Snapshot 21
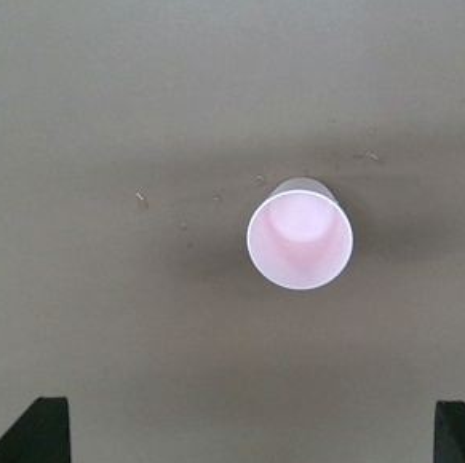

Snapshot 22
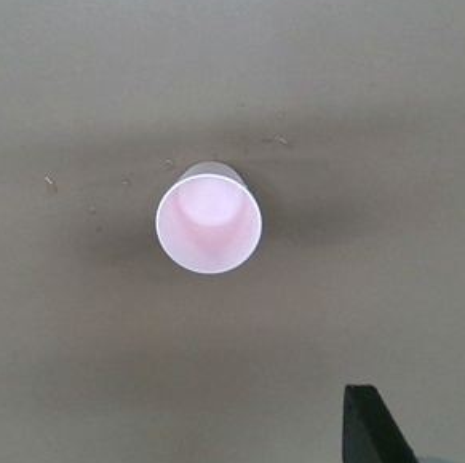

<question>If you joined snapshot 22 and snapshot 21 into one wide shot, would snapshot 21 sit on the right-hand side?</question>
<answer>no</answer>
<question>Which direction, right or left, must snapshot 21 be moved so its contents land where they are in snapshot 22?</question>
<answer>left</answer>
